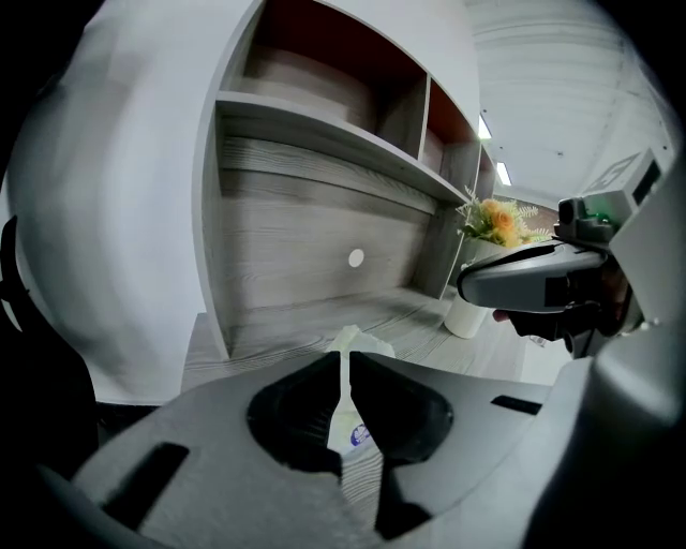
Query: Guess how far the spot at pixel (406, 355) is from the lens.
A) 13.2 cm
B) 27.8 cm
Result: B
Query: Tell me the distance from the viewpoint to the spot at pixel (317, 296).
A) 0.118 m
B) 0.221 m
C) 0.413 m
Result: C
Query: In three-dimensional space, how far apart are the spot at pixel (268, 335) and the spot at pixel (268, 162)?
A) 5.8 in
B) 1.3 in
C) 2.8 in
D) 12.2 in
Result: D
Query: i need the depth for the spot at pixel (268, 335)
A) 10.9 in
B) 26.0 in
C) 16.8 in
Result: A
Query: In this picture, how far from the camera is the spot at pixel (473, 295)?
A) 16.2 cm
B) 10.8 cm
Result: B
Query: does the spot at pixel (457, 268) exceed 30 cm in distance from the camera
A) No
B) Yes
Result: B
